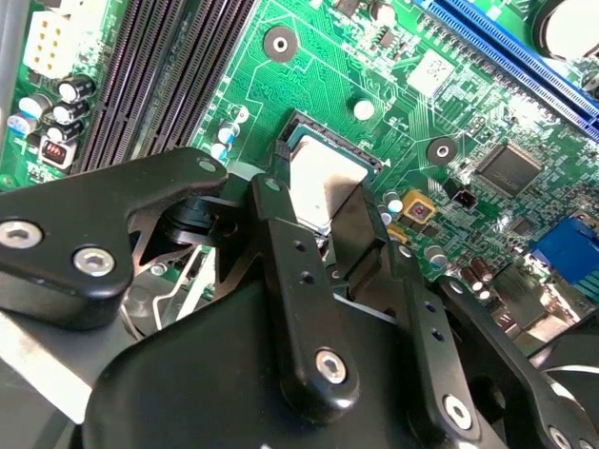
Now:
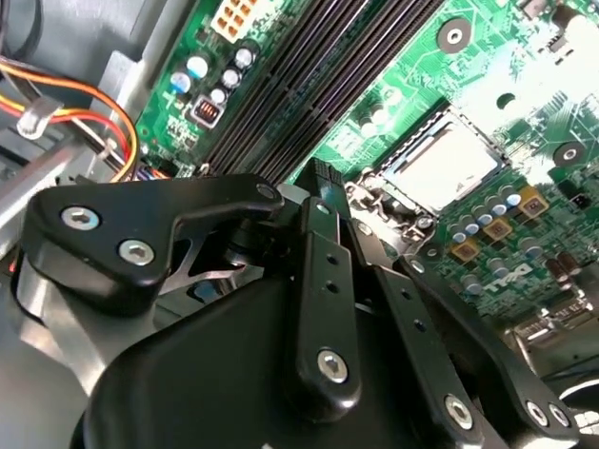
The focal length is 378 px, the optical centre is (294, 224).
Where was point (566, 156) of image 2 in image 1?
[439, 154]
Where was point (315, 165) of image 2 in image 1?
hidden
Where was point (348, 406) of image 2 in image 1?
on the gripper
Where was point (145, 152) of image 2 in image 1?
hidden
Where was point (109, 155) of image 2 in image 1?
out of view
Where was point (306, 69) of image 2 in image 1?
[138, 96]
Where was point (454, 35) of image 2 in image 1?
[280, 44]
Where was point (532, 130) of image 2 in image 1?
[395, 131]
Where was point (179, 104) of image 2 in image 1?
[33, 148]
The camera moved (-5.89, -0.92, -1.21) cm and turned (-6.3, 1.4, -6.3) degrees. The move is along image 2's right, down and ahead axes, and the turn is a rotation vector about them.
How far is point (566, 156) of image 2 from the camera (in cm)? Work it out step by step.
In image 1: (439, 154)
Lens distortion: small
With the camera's turn undone = (439, 154) rotated by (6.3, -1.4, 6.3) degrees = (441, 127)
Shift in x = 441 - 566 = -125 px
Pixels from centre = 441 - 294 = 147 px
Depth = (focal length * move right - pixels from centre * move ahead) / shift = (378 * (-5.89) - 147 * (-1.21)) / (-125) = (-2226.42 - (-177.87)) / (-125) = -2048.55 / (-125) = 16.4 cm
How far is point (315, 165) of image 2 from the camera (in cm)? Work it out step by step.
In image 1: hidden, so can't triangulate
Depth by eye ≈ 15.4 cm
